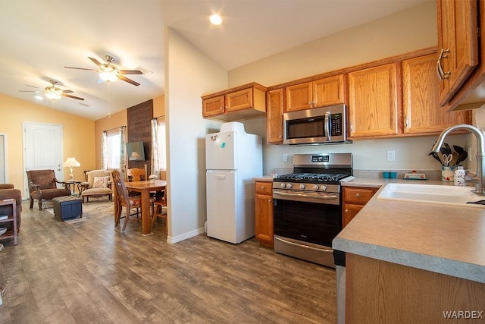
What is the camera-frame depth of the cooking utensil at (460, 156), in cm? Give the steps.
Edge pixels: (457, 145), (457, 166)
Real size across the line of sight ≈ 19.6 cm
Size in the image = 166 − 145 = 21 px
Focal length ≈ 220 px
Distance from the camera = focal length × real size ÷ size in the image = 220 × 19.6 ÷ 21 = 205.3 cm
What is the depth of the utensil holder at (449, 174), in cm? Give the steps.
Edge pixels: (448, 166), (448, 181)
Real size across the line of sight ≈ 14.8 cm
Size in the image = 181 − 166 = 15 px
Distance from the camera = focal length × real size ÷ size in the image = 220 × 14.8 ÷ 15 = 217.1 cm
